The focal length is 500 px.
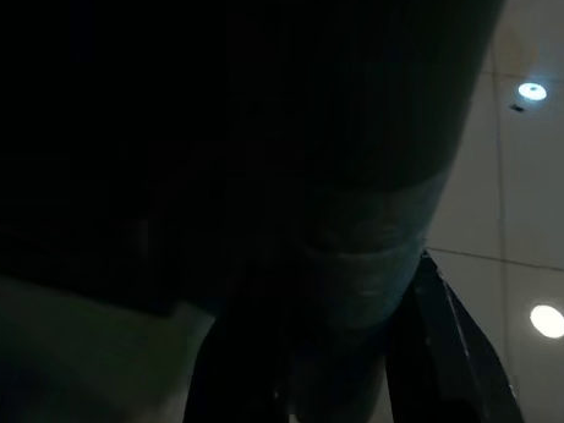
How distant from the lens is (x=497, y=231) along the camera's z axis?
2.964 feet

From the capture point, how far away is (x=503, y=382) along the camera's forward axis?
70mm

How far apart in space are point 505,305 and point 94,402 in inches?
26.96

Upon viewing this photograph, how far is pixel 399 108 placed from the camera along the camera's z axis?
2.00 inches

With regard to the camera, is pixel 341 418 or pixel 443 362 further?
pixel 341 418

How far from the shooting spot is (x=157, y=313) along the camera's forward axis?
0.86m

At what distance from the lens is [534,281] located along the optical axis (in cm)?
84.0

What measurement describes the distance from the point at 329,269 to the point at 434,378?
0.02 meters

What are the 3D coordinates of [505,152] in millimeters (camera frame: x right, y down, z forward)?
(471, -126, 1017)

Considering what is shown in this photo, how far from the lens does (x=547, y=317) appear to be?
80.2 cm

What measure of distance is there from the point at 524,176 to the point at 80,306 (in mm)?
873

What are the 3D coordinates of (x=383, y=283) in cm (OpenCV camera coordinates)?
(1.4, 1.0, 6.6)

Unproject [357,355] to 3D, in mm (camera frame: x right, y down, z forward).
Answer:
(12, 24, 82)

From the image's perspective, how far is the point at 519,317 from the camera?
802 mm

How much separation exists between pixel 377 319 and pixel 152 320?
0.82 m

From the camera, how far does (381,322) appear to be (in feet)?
0.25

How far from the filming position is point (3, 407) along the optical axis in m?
0.80

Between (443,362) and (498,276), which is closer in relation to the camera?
(443,362)

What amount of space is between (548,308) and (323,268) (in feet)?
2.89

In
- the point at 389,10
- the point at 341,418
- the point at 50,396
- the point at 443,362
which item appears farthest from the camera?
the point at 50,396

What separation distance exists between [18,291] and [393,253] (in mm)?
949

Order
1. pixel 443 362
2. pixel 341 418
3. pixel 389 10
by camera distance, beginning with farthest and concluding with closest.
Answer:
pixel 341 418 → pixel 443 362 → pixel 389 10

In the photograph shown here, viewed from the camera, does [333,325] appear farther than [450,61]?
Yes
